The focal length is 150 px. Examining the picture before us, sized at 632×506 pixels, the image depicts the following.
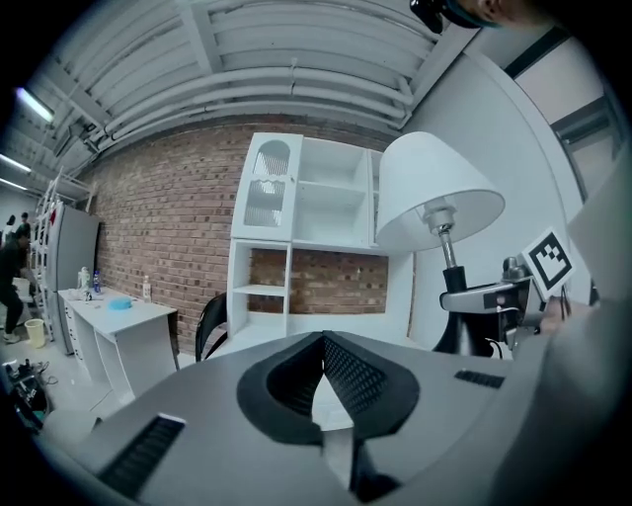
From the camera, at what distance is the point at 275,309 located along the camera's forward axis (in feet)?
3.101

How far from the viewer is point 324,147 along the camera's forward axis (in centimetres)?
80.7

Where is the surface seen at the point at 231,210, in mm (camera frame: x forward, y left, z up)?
(961, 618, 316)

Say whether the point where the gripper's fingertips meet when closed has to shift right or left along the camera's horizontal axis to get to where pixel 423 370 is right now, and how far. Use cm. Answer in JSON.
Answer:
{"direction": "right", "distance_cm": 4.0}

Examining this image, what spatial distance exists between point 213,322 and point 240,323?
185mm

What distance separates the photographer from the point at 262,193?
2.255 feet

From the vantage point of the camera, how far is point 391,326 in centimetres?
88.7

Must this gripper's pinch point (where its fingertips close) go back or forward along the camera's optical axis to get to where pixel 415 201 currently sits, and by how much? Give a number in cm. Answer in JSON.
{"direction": "forward", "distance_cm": 4.0}

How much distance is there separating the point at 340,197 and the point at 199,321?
922 mm

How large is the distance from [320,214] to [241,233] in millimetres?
518

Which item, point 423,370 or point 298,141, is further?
point 298,141

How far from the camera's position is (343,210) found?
988 millimetres

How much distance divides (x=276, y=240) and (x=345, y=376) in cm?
65.3

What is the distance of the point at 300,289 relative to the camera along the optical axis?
0.980 metres

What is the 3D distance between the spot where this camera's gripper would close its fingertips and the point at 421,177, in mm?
192

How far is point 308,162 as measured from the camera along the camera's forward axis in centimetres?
94.6

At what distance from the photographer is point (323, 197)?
869 millimetres

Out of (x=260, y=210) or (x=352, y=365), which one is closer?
(x=352, y=365)

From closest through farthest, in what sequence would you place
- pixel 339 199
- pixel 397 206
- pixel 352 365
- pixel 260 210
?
pixel 352 365, pixel 397 206, pixel 260 210, pixel 339 199

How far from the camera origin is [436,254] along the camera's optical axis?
925 millimetres

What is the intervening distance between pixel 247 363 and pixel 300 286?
0.935 metres

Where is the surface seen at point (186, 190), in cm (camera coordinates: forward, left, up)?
(90.9, 105.5, 51.9)

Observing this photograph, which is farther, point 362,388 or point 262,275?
point 262,275

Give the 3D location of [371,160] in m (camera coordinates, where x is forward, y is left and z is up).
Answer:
(0.780, -0.324, 0.568)

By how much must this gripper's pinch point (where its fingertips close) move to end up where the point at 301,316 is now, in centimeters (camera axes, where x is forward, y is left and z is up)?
(78.9, 11.0, -33.8)

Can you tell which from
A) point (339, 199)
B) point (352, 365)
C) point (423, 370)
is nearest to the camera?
point (423, 370)

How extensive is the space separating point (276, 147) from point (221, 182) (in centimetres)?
56.6
